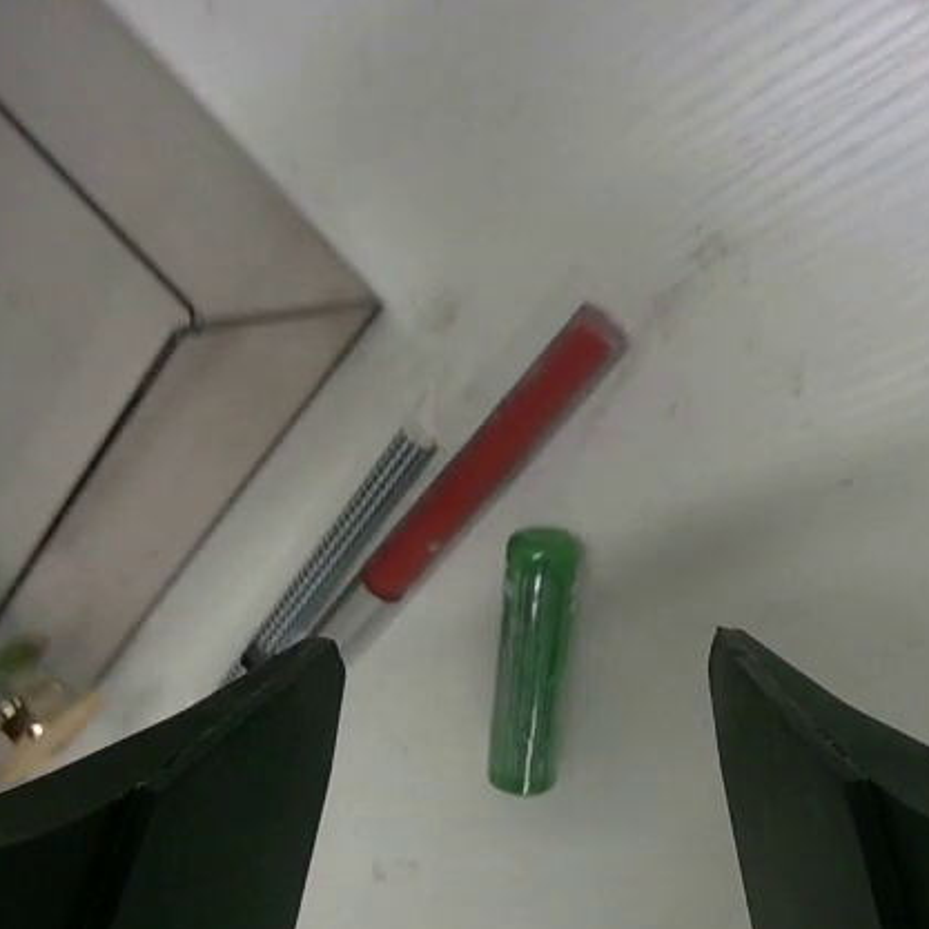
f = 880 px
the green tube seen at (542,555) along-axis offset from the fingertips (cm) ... 5.4
